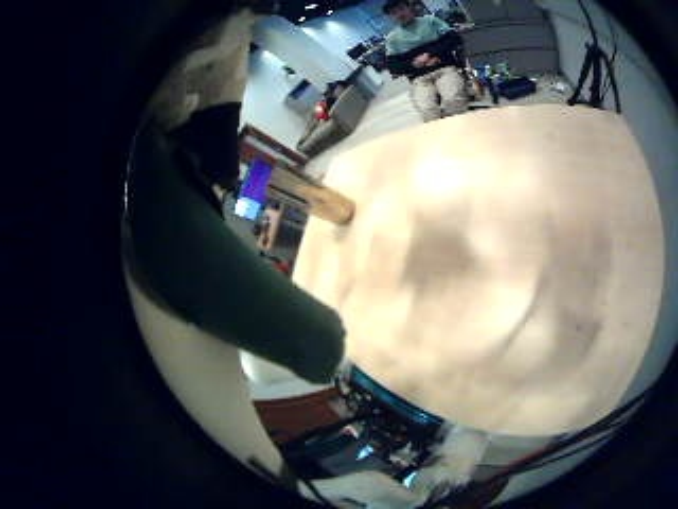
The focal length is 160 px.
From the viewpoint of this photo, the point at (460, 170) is 0.35 meters away.
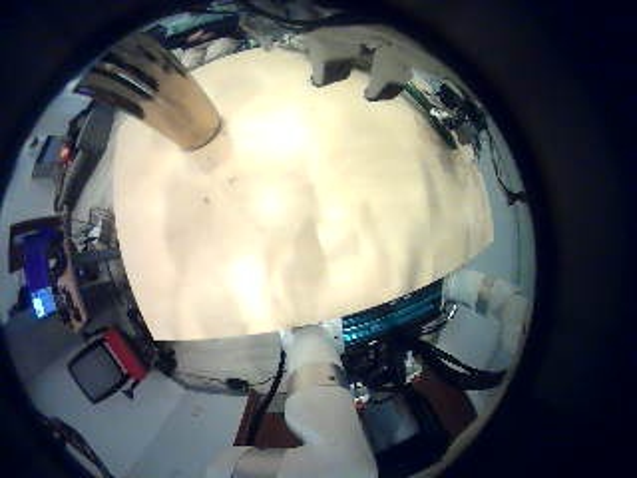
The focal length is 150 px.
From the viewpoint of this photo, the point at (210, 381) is 1.26 meters away.
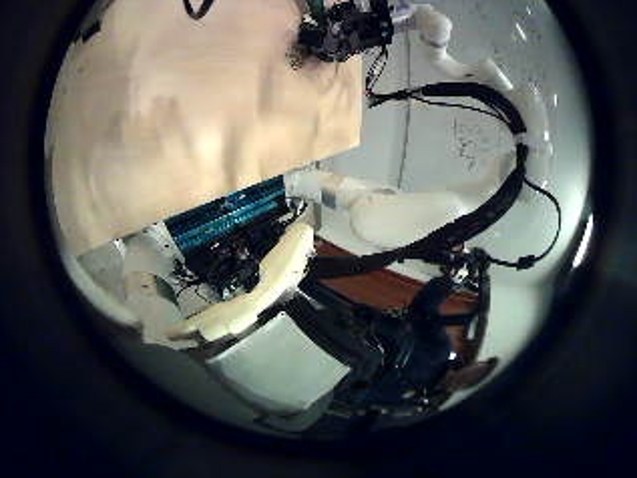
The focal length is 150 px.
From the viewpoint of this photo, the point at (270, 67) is 0.16 meters away.
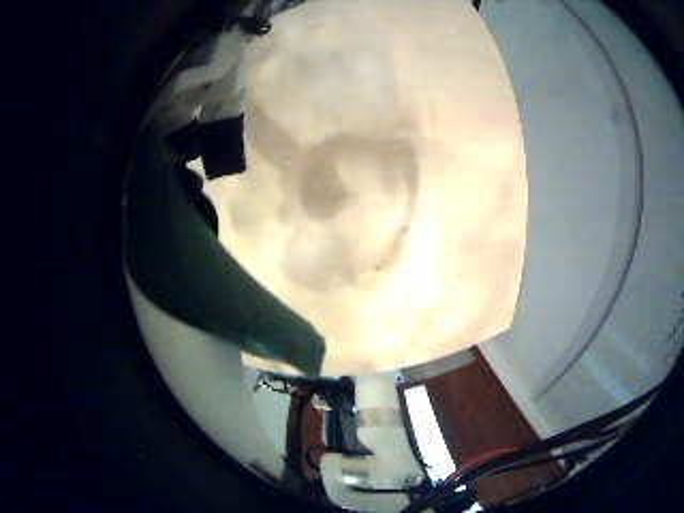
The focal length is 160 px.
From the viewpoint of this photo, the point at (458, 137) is 0.20 meters away.
